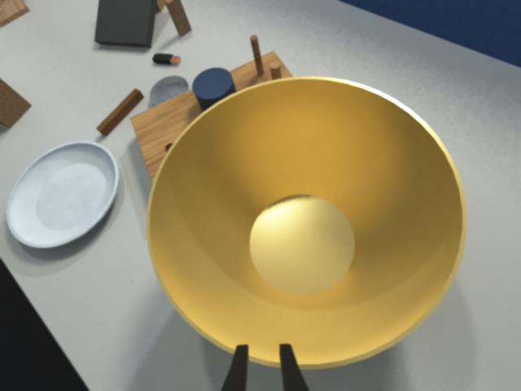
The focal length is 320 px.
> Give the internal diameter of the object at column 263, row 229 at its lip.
8.5 inches
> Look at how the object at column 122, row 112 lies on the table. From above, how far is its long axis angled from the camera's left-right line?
55 deg
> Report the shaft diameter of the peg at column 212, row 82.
1.9 inches
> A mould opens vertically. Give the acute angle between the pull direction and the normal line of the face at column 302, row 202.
0 deg
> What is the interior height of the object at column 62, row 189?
0.6 inches
